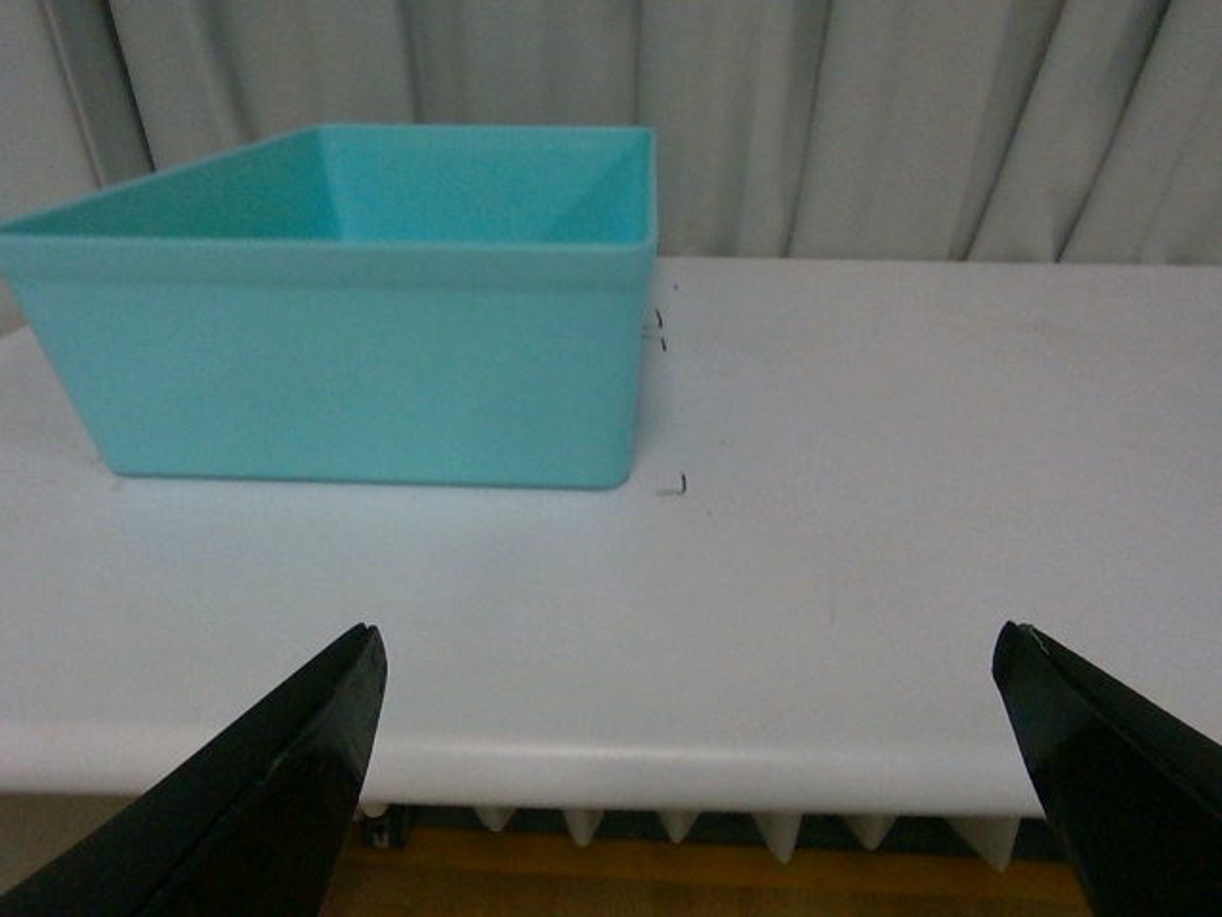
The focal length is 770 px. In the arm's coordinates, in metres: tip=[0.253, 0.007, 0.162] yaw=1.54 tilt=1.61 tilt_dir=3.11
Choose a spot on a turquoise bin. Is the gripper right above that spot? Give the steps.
Turquoise bin: at (363, 363)
Where the gripper would land: below the picture
Error right in the picture ~ -0.109 m
Error up in the picture ~ 0.221 m
Picture right, in the arm's axes = (cos(yaw), sin(yaw)) = (cos(1.54), sin(1.54)) = (0.031, 1.000)
Picture up, in the arm's axes = (-sin(yaw), cos(yaw)) = (-1.000, 0.031)
Move = error right * picture right + error up * picture up = -0.109 * (0.031, 1.000) + 0.221 * (-1.000, 0.031) = (-0.224, -0.102) m
Target = tip + move = (0.253, 0.007) + (-0.224, -0.102) = (0.029, -0.095) m
Distance to move = sqrt((-0.224)**2 + (-0.102)**2) = 0.246 m
Lined up (within 0.02 m)? 0.246 >= 0.02, so no
